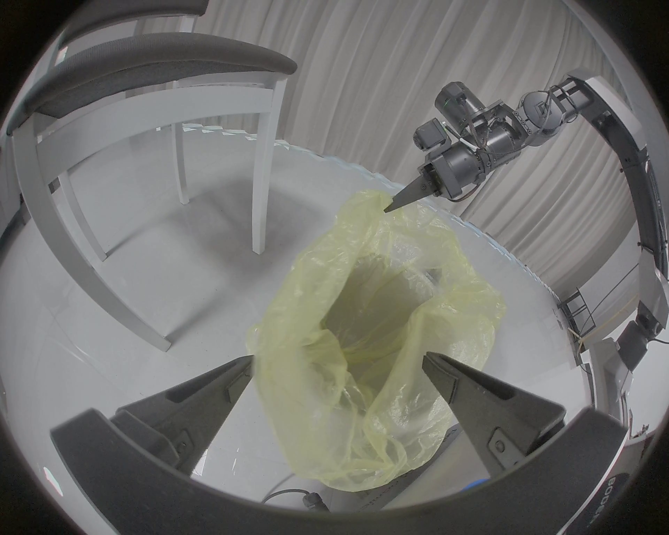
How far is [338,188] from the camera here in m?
0.901

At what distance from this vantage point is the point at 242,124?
1.053 m

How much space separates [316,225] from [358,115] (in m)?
0.902

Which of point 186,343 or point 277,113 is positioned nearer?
point 277,113

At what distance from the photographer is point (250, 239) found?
1.661 feet

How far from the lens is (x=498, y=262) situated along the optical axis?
121.1cm

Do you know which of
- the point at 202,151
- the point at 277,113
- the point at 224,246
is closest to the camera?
the point at 277,113

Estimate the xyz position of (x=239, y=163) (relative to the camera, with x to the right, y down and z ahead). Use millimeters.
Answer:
(-500, -548, 789)

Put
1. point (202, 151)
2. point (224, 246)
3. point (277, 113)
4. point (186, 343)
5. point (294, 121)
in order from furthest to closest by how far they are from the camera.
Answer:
1. point (294, 121)
2. point (202, 151)
3. point (224, 246)
4. point (186, 343)
5. point (277, 113)

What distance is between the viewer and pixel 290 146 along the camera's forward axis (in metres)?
1.140

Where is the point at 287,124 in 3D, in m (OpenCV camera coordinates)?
(-0.340, -1.020, 1.040)

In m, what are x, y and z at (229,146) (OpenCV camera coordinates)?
(-0.677, -0.782, 0.910)

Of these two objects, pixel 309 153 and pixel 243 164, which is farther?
pixel 309 153

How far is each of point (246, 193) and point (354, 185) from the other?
1.996 feet

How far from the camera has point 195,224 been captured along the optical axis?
1.539 ft

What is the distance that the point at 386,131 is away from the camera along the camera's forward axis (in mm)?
966

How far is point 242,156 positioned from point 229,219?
0.602 metres

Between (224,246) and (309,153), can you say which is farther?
(309,153)

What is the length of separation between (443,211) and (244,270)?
1.506 meters

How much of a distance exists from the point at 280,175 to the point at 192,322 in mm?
763

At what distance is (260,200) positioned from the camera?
36.0 cm

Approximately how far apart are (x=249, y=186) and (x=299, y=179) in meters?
0.268

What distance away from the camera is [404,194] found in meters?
0.215
